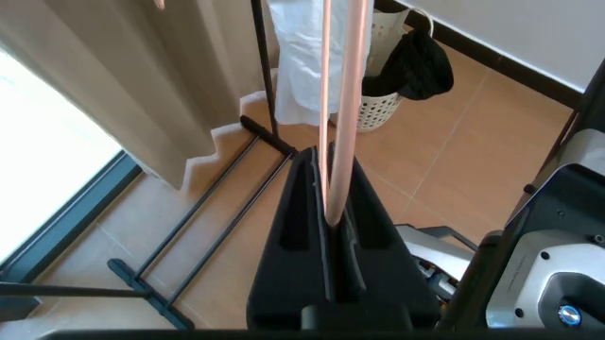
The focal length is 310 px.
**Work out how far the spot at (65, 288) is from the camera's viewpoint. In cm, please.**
~68.9 centimetres

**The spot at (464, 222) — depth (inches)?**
~47.8 inches

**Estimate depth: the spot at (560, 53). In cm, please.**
~131.7 centimetres

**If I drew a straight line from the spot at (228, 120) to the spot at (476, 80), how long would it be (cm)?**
~123.6 centimetres

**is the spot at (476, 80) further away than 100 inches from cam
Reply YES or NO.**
NO

